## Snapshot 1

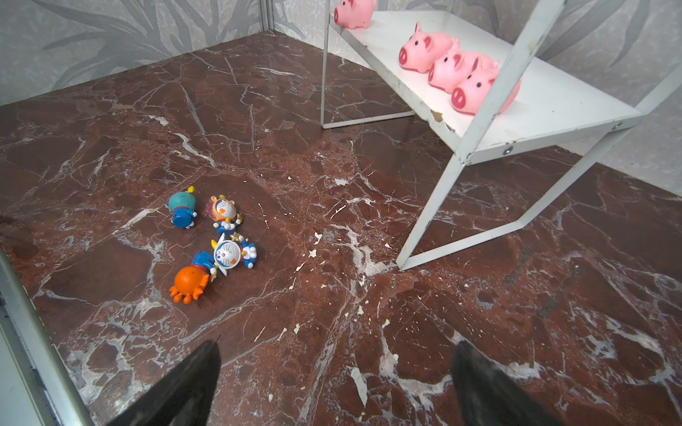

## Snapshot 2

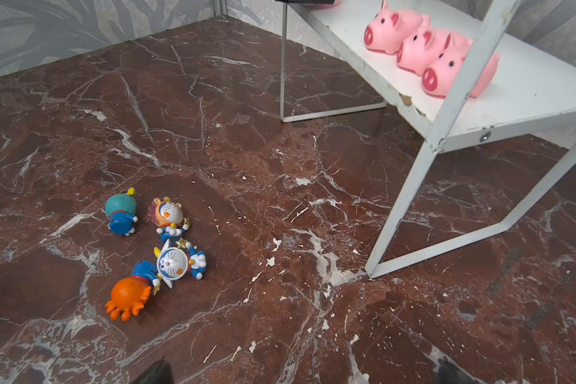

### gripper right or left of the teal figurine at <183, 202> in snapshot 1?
right

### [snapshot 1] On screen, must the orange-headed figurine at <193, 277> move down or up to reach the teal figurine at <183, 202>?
up

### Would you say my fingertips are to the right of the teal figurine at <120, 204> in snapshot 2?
Yes.

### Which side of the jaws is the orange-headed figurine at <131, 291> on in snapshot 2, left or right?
left

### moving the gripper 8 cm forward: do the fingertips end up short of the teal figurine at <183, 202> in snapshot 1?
Yes.

